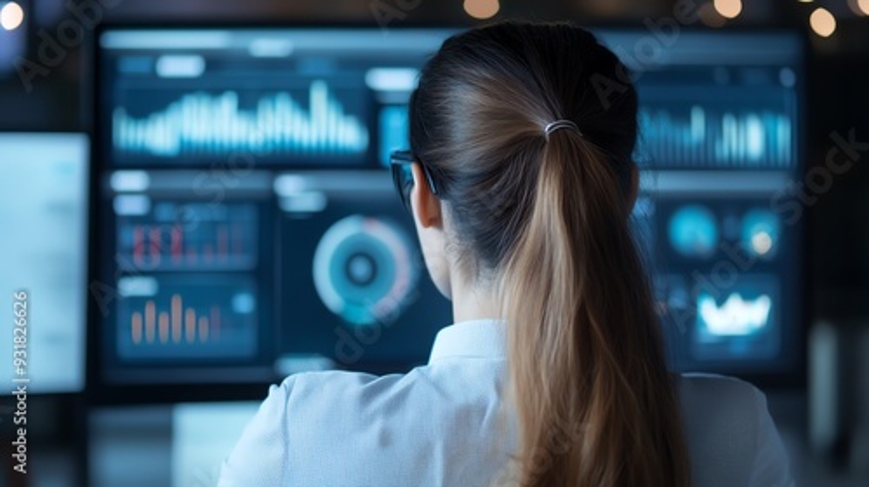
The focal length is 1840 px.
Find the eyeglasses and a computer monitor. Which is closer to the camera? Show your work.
Eyeglasses: at (407, 176), depth ≈ 137.5 cm
Computer monitor: at (336, 240), depth ≈ 207.0 cm
Comparison: 137.5 < 207.0
Answer: eyeglasses
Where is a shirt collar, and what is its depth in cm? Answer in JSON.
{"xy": [471, 340], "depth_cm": 126.8}
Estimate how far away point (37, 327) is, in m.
2.033
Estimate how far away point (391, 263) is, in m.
2.067
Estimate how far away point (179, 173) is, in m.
2.055
